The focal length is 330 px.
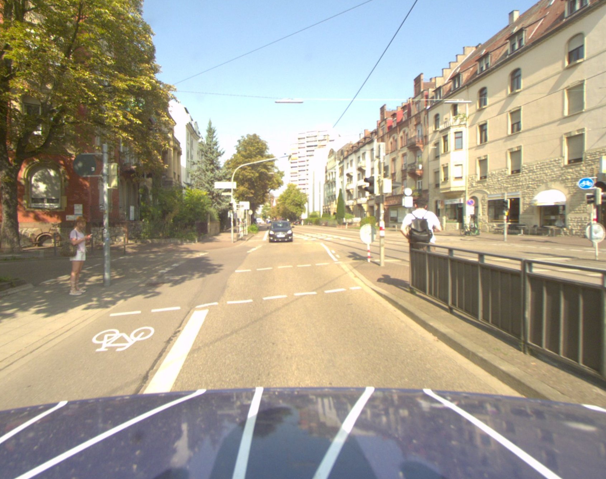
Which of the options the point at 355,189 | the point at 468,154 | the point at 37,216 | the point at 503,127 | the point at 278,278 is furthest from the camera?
the point at 355,189

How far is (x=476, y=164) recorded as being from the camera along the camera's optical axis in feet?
114

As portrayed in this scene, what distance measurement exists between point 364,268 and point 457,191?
3020cm

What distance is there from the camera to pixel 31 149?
12542 mm

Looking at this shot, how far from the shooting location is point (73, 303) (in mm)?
6403

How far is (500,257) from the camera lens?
14432mm

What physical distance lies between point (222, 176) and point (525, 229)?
28.2 m

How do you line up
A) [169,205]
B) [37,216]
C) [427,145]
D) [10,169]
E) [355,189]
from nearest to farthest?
1. [10,169]
2. [37,216]
3. [169,205]
4. [427,145]
5. [355,189]

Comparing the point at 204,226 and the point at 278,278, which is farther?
the point at 204,226

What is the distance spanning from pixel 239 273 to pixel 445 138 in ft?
115

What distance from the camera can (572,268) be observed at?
11465mm

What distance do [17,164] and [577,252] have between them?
83.6 feet

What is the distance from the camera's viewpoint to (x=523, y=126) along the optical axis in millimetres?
29196

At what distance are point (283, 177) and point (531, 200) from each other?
44.7 meters

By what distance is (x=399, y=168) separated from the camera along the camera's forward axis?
51.1 meters

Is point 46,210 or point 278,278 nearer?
point 278,278

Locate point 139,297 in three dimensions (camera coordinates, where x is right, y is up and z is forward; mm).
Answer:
(-3871, -1363, 7279)

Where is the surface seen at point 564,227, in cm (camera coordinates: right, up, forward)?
(1834, 95, 2628)

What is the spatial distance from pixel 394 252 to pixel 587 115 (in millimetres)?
18918

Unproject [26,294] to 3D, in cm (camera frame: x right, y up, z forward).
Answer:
(-648, -131, 686)

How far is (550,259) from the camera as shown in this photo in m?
13.8

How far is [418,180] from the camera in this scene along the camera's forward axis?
46.3 m

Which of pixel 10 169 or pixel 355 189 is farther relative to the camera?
pixel 355 189
